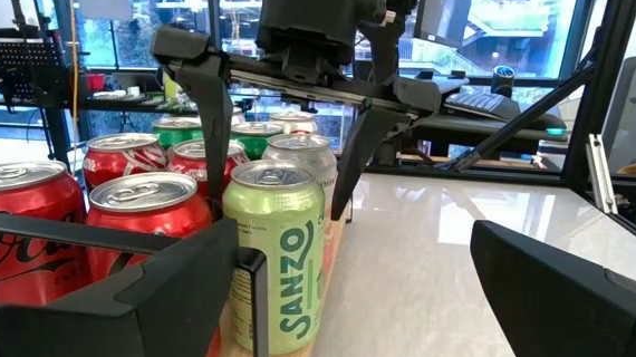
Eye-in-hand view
Prompt: At what distance from the camera does the red Coca-Cola can at <156, 221> appear in centimetres? Tell me briefly.
Response: About 18.5 cm from the camera.

Prompt: what's the real distance pixel <198, 299> to pixel <50, 179>
I need it in centimetres. Tell me briefly.
Response: Looks like 18.8 cm.

Prompt: Can you tell how far the pale green Sanzo can at <275, 256> is from the camera in centimetres? Answer in a sentence.
Response: I'd estimate 21.1 cm.

Prompt: please estimate depth for pixel <381, 129>
I need it in centimetres. Answer in a sentence.
Response: That's 23.0 cm.

Prompt: How far is pixel <627, 28> from me, looking through this camera in centimetres? Tell me briefly.
Response: About 62.3 cm from the camera.

Prompt: Which is further off, pixel <524, 285> or pixel <50, 179>? Tell me briefly.
Response: Farther: pixel <50, 179>

Prompt: At what distance from the camera does pixel <566, 268> appear in centimetres? Answer in a sentence.
Response: The depth is 7.3 cm.

